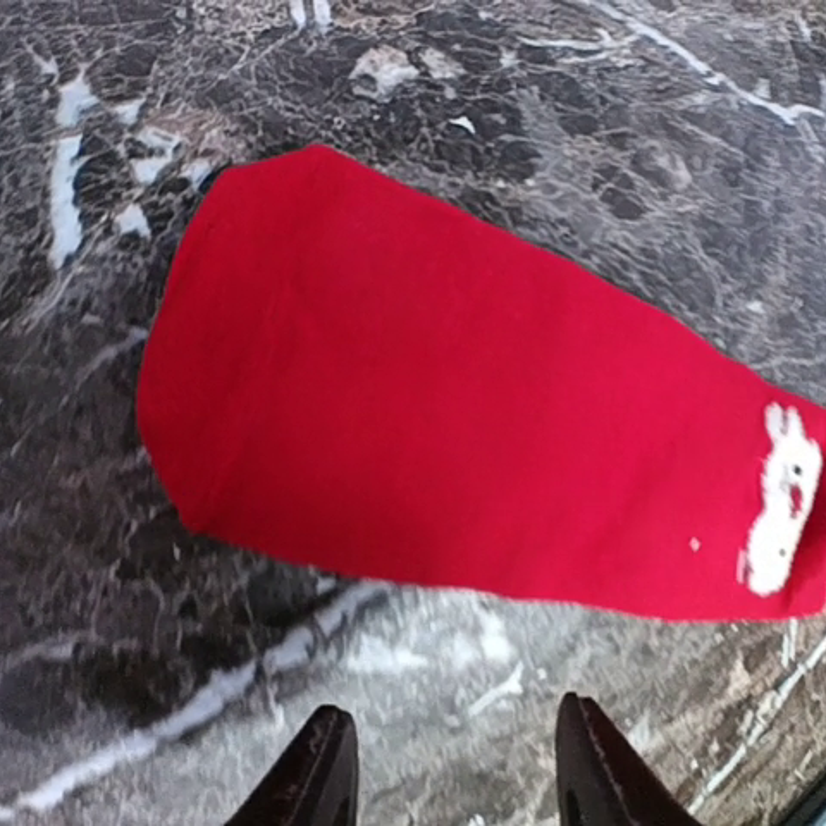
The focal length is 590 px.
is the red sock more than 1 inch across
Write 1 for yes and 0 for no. 1
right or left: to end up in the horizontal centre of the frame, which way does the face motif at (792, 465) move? left
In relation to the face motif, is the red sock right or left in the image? left
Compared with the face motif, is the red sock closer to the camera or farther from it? closer
